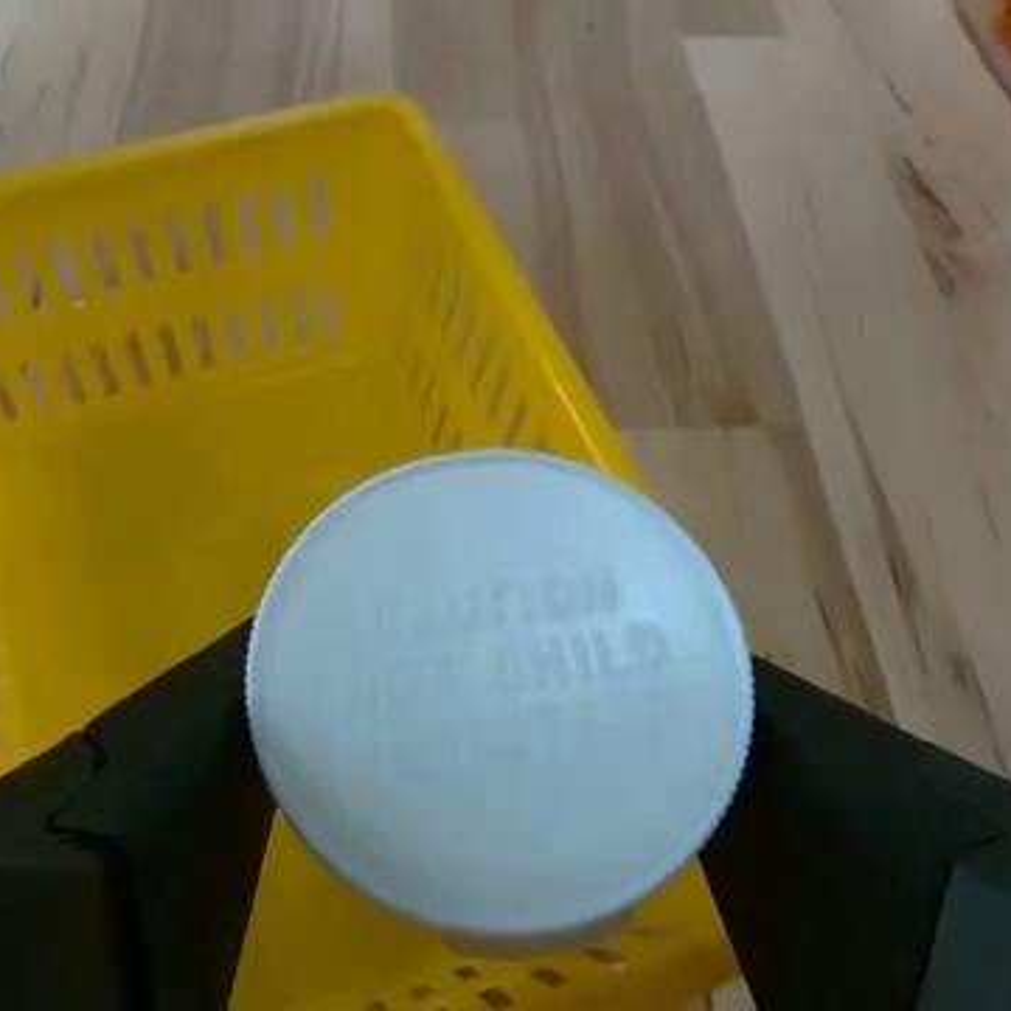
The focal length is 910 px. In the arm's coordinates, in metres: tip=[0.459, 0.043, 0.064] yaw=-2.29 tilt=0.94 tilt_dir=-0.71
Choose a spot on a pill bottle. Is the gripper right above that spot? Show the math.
Pill bottle: at (501, 728)
Spot straight below the gripper: (486, 672)
Gap right in the picture ≈ 0.000 m
Gap up in the picture ≈ -0.018 m
Picture right, in the arm's axes = (cos(yaw), sin(yaw)) = (cos(-2.29), sin(-2.29)) = (-0.659, -0.752)
Picture up, in the arm's axes = (-sin(yaw), cos(yaw)) = (0.752, -0.659)
Move = gap right · picture right + gap up · picture up = 0.000 · (-0.659, -0.752) + (-0.018) · (0.752, -0.659) = (-0.014, 0.012) m
New position = tip + move = (0.459, 0.043) + (-0.014, 0.012) = (0.445, 0.055) m
Length of the move = √((-0.014)² + 0.012²) = 0.018 m
Lined up (within 0.02 m)? 0.018 < 0.02, so yes
